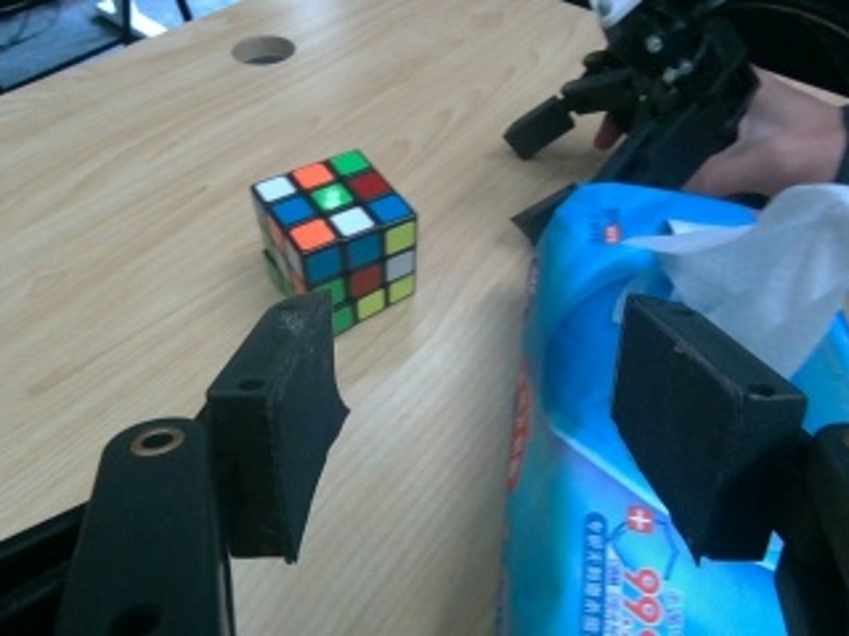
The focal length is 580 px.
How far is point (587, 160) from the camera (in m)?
0.37
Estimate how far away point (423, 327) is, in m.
0.28
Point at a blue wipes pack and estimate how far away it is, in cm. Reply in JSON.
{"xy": [600, 573], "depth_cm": 14.7}
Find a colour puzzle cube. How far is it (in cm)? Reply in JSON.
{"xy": [335, 218], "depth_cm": 24.5}
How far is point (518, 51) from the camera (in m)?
0.47
